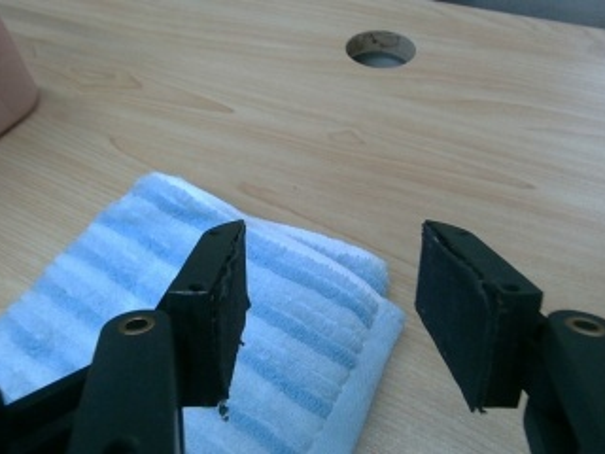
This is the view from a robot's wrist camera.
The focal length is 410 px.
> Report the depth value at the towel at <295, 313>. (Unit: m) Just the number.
0.153
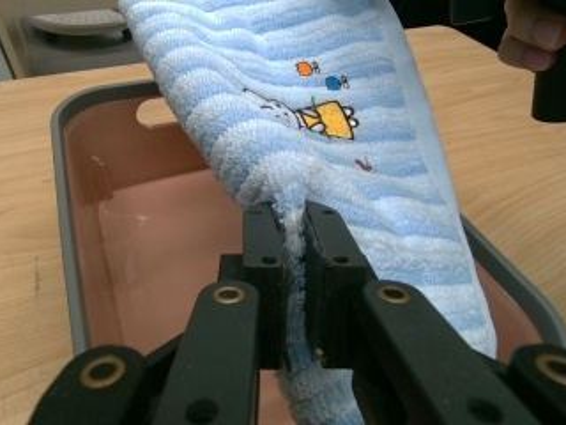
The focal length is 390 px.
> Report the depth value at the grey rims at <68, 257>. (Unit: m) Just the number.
0.159
